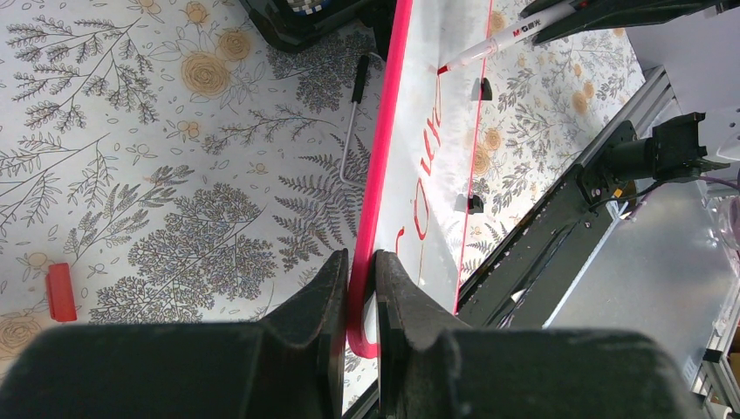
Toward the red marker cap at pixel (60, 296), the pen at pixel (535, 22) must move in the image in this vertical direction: down.
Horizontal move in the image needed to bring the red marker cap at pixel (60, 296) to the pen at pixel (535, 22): right.
